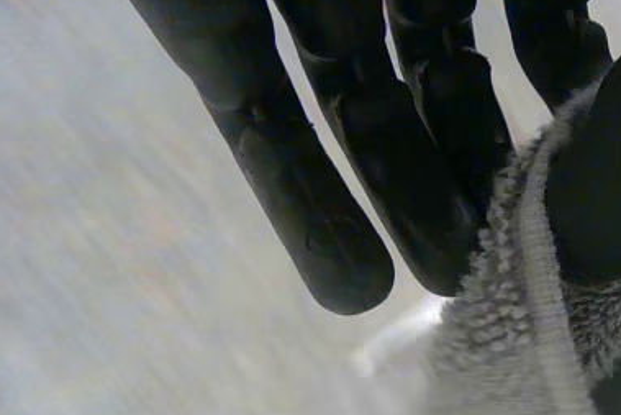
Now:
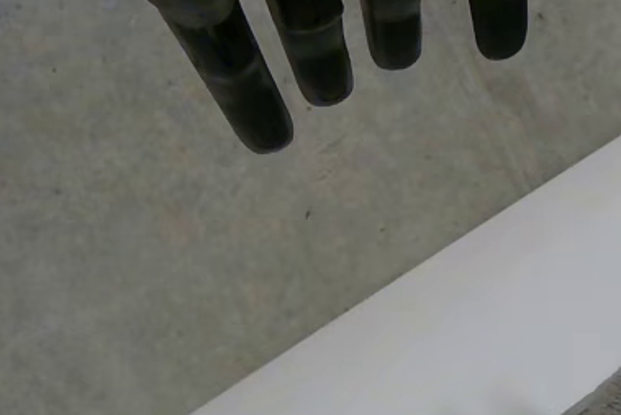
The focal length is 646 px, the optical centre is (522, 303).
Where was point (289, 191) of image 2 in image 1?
[281, 252]
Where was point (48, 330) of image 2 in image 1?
out of view
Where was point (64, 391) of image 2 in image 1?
out of view
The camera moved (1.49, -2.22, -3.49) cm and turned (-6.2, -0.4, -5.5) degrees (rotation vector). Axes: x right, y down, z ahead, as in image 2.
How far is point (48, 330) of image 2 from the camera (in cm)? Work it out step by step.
Same point in image 1: out of view, so can't triangulate
Depth ~ 54.6 cm
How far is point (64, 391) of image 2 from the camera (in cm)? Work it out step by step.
Same point in image 1: out of view, so can't triangulate
Depth ~ 56.0 cm
